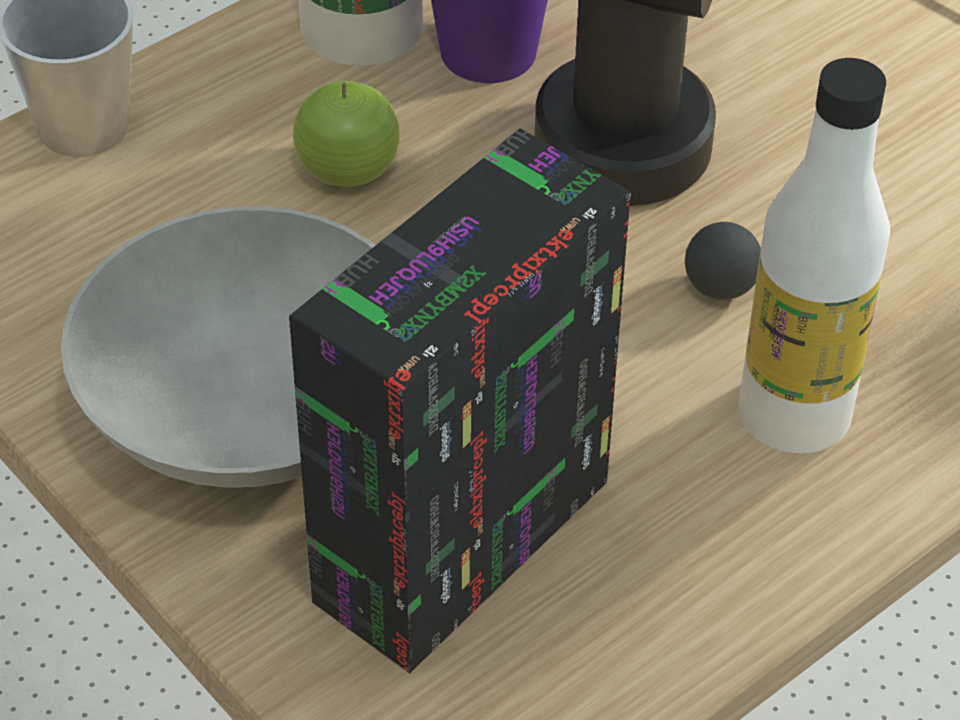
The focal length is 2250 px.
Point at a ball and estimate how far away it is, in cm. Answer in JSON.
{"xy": [722, 260], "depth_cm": 121.3}
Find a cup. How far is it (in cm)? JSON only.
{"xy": [75, 88], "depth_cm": 126.5}
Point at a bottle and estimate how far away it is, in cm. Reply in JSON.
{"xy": [819, 273], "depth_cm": 107.2}
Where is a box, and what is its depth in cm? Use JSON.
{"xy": [459, 394], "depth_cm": 96.8}
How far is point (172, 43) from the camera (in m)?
1.382
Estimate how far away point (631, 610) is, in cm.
110.6
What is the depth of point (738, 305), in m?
1.241
